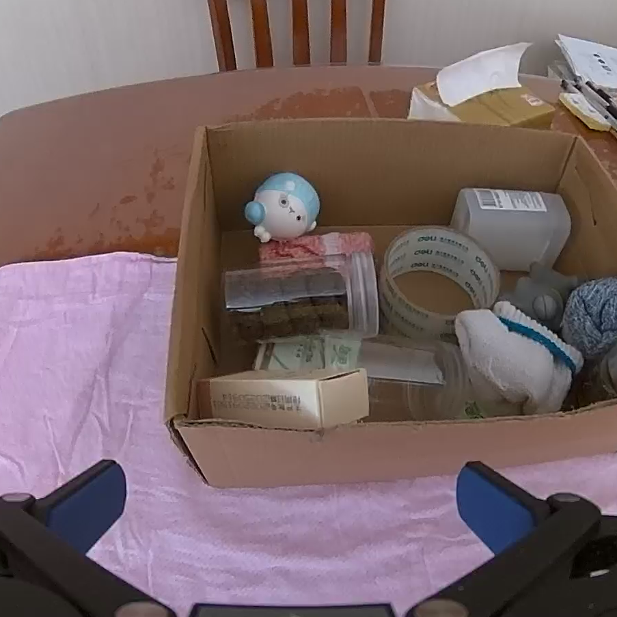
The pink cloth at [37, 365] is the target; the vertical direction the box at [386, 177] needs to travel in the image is down.
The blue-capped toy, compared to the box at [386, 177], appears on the left side in the image.
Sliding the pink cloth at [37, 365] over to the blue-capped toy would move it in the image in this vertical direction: up.
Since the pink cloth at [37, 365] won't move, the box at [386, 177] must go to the left in the image to meet it.
